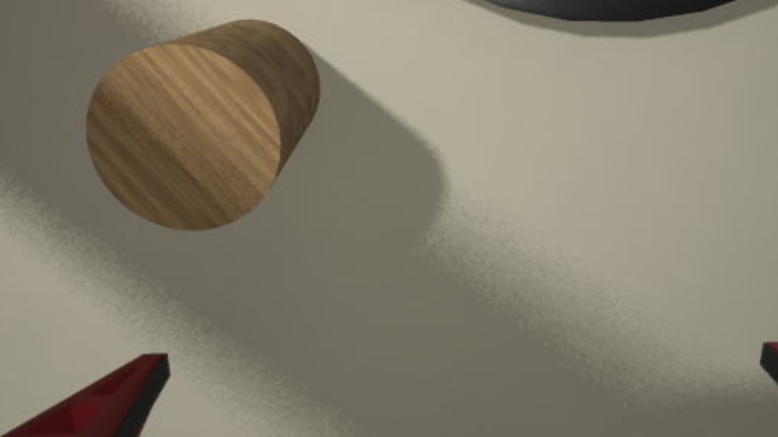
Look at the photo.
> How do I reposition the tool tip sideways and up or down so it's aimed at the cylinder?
left 6.4 centimetres / up 3.0 centimetres
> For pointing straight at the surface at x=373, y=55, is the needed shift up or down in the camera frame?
up
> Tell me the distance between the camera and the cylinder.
about 16.2 centimetres
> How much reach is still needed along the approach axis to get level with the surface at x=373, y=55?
about 13.7 centimetres
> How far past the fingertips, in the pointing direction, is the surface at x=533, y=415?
about 13.7 centimetres
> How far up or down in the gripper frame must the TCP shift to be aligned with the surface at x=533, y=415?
down 12.6 centimetres
